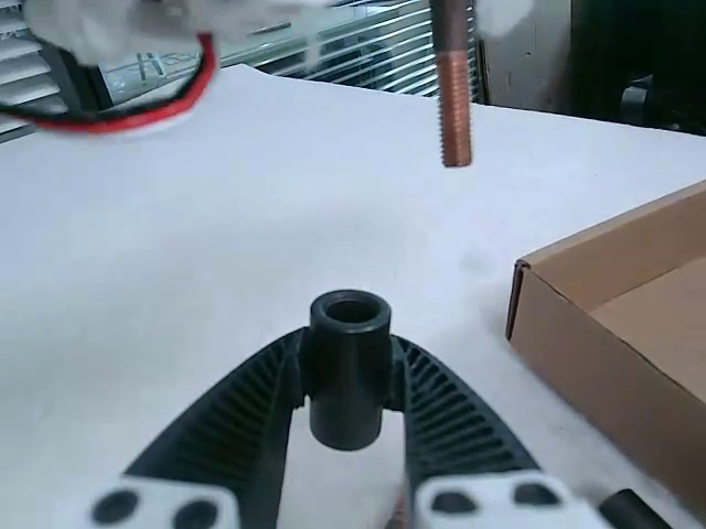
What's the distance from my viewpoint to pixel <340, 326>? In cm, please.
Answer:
11.8
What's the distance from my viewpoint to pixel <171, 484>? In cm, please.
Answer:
7.9
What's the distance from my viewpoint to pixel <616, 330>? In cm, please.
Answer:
21.8
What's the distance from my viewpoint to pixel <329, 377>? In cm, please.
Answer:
12.2
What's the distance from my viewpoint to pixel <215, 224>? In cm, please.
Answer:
30.8
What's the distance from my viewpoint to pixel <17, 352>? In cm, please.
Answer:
23.1
